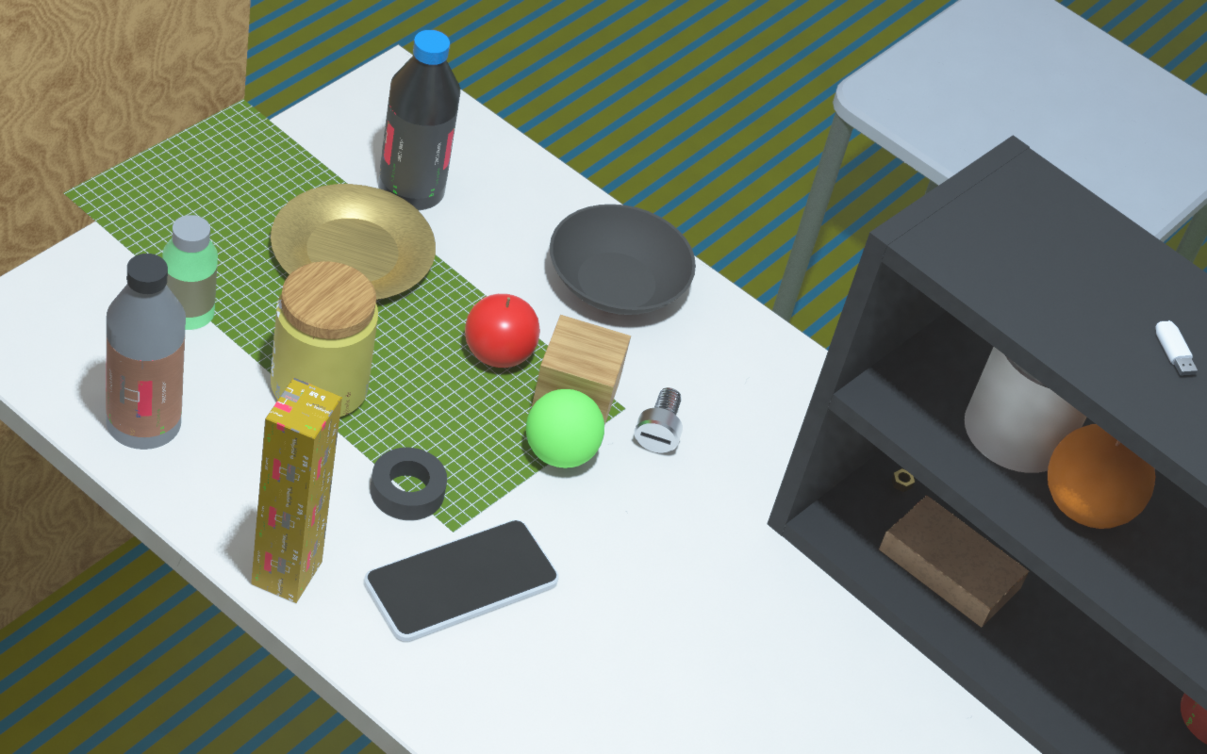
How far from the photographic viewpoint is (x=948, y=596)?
5.856 feet

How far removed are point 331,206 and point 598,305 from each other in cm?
25.8

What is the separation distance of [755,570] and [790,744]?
0.163 metres

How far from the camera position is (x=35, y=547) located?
260.8 centimetres

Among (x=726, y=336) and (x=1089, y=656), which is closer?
(x=1089, y=656)

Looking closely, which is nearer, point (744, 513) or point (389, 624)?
point (389, 624)

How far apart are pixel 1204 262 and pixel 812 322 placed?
0.674 metres

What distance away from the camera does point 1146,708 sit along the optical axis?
175.1 cm

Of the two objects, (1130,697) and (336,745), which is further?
(336,745)

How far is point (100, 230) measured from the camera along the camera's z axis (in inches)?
76.01

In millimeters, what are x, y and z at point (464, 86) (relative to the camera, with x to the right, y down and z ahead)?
(-213, -447, 3448)

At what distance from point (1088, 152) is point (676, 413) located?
1.177 meters

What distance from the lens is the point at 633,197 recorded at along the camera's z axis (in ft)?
10.967

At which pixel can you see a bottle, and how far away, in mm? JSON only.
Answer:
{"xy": [421, 123], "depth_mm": 1934}

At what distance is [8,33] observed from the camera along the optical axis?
203.6 centimetres

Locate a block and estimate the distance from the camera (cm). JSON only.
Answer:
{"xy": [584, 362], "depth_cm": 183.5}

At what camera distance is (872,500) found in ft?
6.064

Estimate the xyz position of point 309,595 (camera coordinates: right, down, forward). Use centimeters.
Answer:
(-22.4, 16.6, 171.2)

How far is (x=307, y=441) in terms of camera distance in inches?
61.66
